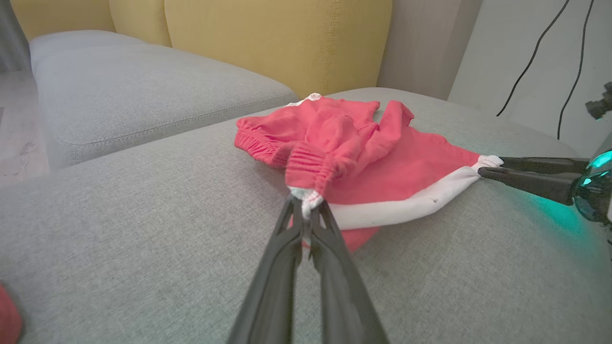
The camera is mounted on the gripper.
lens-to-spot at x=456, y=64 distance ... 824 millimeters
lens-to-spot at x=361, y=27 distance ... 632 millimeters
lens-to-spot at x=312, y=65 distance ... 658 millimeters
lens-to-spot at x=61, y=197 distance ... 199 millimeters
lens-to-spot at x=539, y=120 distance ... 757 millimeters
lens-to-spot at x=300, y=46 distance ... 656 millimeters
